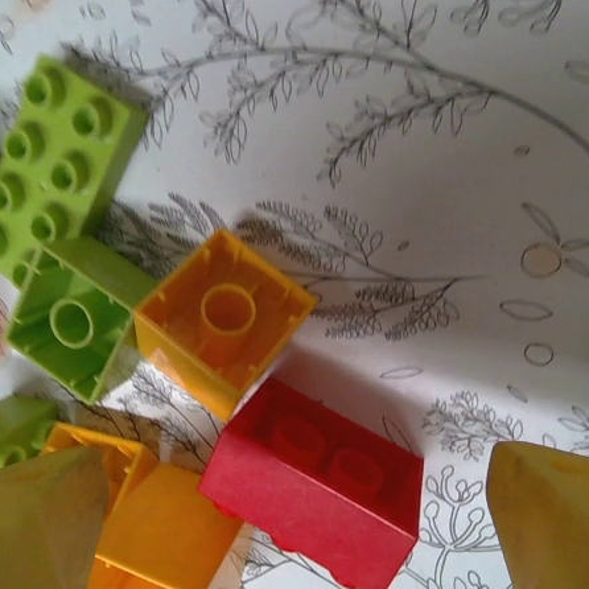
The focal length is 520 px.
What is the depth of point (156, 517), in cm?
13.3
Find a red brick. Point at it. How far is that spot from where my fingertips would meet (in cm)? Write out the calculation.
Where the fingertips would meet: pixel (297, 468), depth ~ 9.3 cm
Red brick: pixel (318, 476), depth ~ 11.4 cm
Forward = object depth - fingertip depth = 11.4 - 9.3 = 2.1 cm
Right of the fingertips ~ 0.5 cm
Down from the fingertips ~ 1.0 cm
Total distance = sqrt(forward**2 + right**2 + down**2) = sqrt(2.1**2 + 0.5**2 + 1.0**2) = 2.4 cm
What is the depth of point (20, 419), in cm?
15.6
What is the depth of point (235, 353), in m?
0.119
